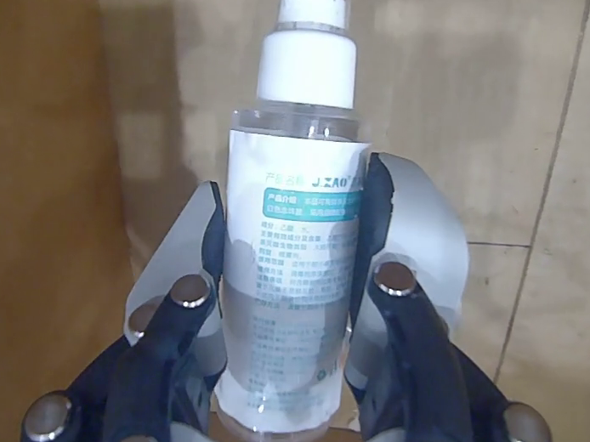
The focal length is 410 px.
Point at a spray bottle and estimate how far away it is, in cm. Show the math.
Pixel: (298, 152)
Edges: (227, 181), (361, 189)
Span in pixels = √((361 − 227)² + (189 − 181)²) = 134 px
True span ≈ 3.5 cm
Depth = focal length × true span / span in pixels = 410 × 3.5 / 134 = 10.7 cm
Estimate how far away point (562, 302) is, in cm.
16.6
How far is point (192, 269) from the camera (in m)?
0.09
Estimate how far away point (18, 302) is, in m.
0.13
